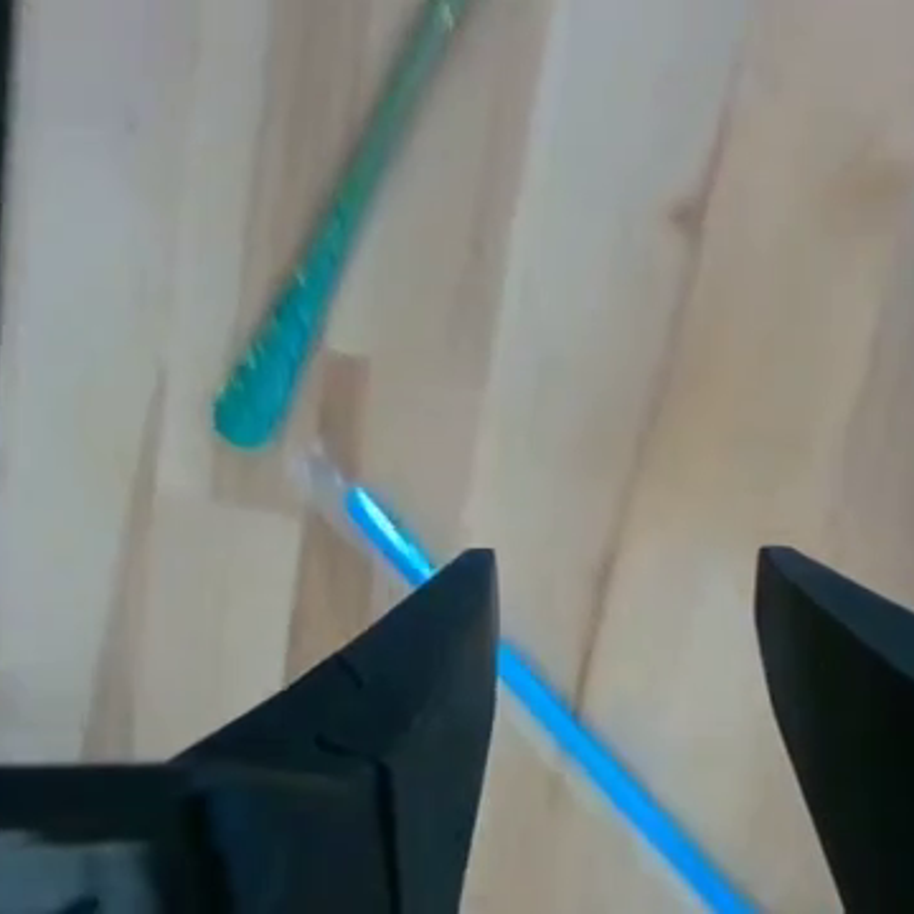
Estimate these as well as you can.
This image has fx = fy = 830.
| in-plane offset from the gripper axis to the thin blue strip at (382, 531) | 2.4 inches left and 1.7 inches down |
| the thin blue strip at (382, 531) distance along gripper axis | 4.1 inches |
